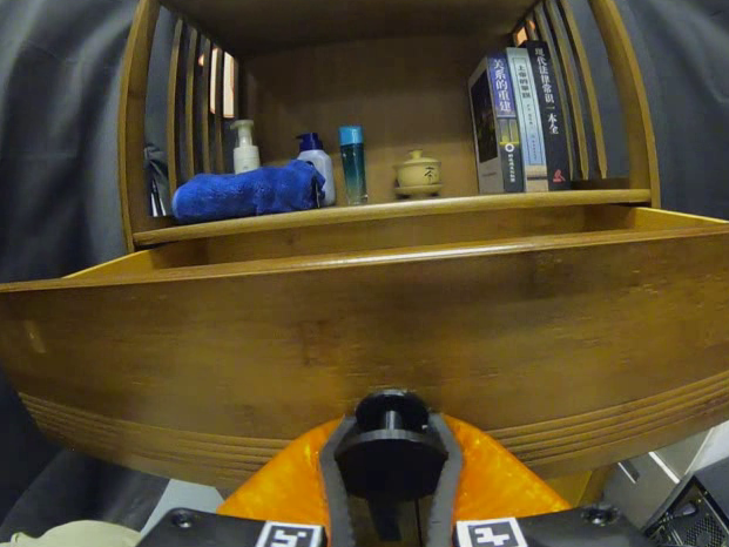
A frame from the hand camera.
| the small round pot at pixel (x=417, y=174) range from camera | 23.3 inches |
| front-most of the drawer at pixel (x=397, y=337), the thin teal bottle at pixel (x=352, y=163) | the drawer |
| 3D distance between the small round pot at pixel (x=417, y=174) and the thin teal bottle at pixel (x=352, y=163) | 4.3 inches |
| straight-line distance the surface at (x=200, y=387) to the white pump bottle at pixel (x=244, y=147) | 22.3 inches |
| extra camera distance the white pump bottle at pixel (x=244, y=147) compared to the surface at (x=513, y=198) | 11.1 inches |
